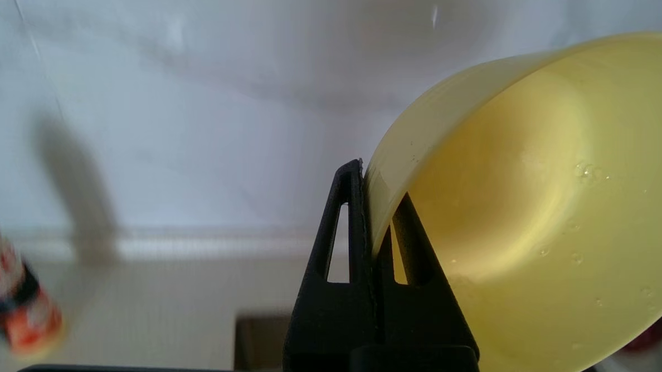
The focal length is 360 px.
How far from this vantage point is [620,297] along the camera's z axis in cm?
15.9

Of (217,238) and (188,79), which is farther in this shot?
(217,238)

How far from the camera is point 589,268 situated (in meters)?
0.169

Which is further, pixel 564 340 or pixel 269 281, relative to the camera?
pixel 269 281

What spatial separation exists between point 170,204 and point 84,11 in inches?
9.85

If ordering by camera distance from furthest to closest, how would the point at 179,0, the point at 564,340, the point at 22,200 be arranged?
the point at 22,200
the point at 179,0
the point at 564,340

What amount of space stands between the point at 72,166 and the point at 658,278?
54.6 centimetres

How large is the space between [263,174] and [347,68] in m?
0.177

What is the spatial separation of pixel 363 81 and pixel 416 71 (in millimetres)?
64

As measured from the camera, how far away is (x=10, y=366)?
0.401 metres

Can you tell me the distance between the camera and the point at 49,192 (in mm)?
464

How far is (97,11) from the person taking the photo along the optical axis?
1.128ft

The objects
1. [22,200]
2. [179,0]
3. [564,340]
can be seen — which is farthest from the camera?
[22,200]

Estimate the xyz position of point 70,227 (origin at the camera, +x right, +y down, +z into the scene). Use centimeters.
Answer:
(-36.6, 5.8, 50.3)

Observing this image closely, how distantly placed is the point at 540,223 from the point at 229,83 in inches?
13.42

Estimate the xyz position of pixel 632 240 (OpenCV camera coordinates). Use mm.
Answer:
(134, 24, 161)

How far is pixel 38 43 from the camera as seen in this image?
13.93 inches

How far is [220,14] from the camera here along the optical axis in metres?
0.361

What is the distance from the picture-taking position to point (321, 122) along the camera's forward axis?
1.490ft

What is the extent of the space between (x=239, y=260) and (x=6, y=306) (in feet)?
0.886

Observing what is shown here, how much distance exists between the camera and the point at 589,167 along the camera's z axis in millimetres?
167

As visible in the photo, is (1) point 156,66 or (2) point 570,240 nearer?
(2) point 570,240

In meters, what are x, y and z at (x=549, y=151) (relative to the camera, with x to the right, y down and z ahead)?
(0.102, -0.016, 0.169)
